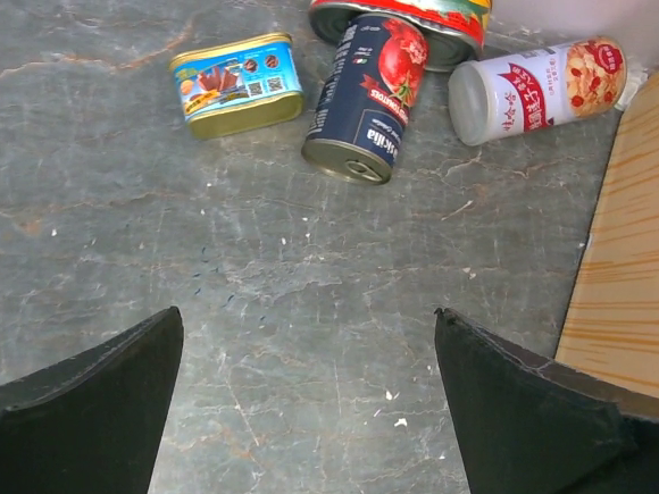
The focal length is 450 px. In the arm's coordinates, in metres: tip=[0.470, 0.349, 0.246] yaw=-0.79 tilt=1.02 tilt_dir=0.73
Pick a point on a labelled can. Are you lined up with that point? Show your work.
Labelled can: pixel (369, 91)
Going straight down, the gripper lands at: (289, 329)
Offset right in the image ≈ 0.055 m
Offset up in the image ≈ 0.169 m
Image right, in the arm's axes = (cos(yaw), sin(yaw)) = (cos(-0.79), sin(-0.79)) = (0.704, -0.710)
Image up, in the arm's axes = (-sin(yaw), cos(yaw)) = (0.710, 0.704)
Move = offset right · image right + offset up · image up = 0.055 · (0.704, -0.710) + 0.169 · (0.710, 0.704) = (0.159, 0.080) m
New position = tip + move = (0.470, 0.349) + (0.159, 0.080) = (0.629, 0.429) m
Length of the move = √(0.159² + 0.080²) = 0.178 m
Lined up (within 0.02 m)? 0.178 ≥ 0.02, so no
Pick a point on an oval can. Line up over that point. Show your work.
Oval can: pixel (452, 25)
Going straight down, the gripper lands at: (289, 329)
Offset right in the image ≈ 0.121 m
Offset up in the image ≈ 0.228 m
Image right, in the arm's axes = (cos(yaw), sin(yaw)) = (cos(-0.79), sin(-0.79)) = (0.704, -0.710)
Image up, in the arm's axes = (-sin(yaw), cos(yaw)) = (0.710, 0.704)
Move = offset right · image right + offset up · image up = 0.121 · (0.704, -0.710) + 0.228 · (0.710, 0.704) = (0.247, 0.075) m
New position = tip + move = (0.470, 0.349) + (0.247, 0.075) = (0.717, 0.424) m
Length of the move = √(0.247² + 0.075²) = 0.258 m
Lined up to begin with (within 0.02 m)? 0.258 ≥ 0.02, so no
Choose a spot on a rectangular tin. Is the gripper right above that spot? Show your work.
Rectangular tin: pixel (240, 85)
Going straight down, the gripper lands at: (289, 329)
Offset right in the image ≈ -0.040 m
Offset up in the image ≈ 0.182 m
Image right, in the arm's axes = (cos(yaw), sin(yaw)) = (cos(-0.79), sin(-0.79)) = (0.704, -0.710)
Image up, in the arm's axes = (-sin(yaw), cos(yaw)) = (0.710, 0.704)
Move = offset right · image right + offset up · image up = -0.040 · (0.704, -0.710) + 0.182 · (0.710, 0.704) = (0.101, 0.157) m
New position = tip + move = (0.470, 0.349) + (0.101, 0.157) = (0.571, 0.506) m
Length of the move = √(0.101² + 0.157²) = 0.187 m
Lined up (within 0.02 m)? 0.187 ≥ 0.02, so no
